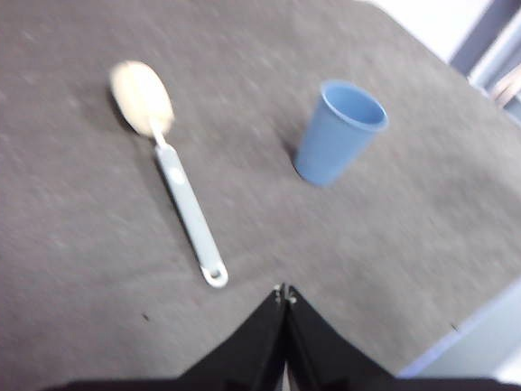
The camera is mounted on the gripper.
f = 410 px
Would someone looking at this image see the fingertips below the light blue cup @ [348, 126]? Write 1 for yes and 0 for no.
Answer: 1
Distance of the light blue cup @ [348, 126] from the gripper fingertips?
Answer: about 13.6 inches
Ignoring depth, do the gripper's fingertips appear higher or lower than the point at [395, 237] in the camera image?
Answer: lower
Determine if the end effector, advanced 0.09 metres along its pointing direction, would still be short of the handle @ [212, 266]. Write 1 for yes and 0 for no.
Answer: 1
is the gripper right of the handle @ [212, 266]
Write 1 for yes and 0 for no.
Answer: 1
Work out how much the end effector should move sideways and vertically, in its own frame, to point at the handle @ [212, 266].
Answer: left: 2.5 inches, down: 3.9 inches
